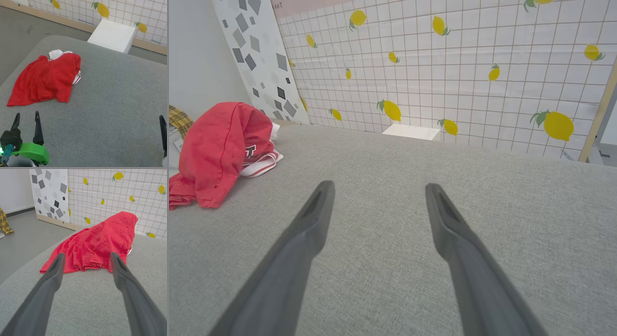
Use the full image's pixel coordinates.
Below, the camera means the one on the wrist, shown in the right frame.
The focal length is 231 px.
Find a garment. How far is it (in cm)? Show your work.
Position in the image: (217, 150)
Edge pixels: (182, 148), (223, 202)
Size in pixels = sqrt((223 - 182)^2 + (202 - 148)^2) = 68 px
Physical size: about 9.9 cm
Distance = focal length * physical size / size in pixels = 231 * 9.9 / 68 = 33.6 cm
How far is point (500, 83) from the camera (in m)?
0.717
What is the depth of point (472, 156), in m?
0.343
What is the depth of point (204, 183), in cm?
33.0
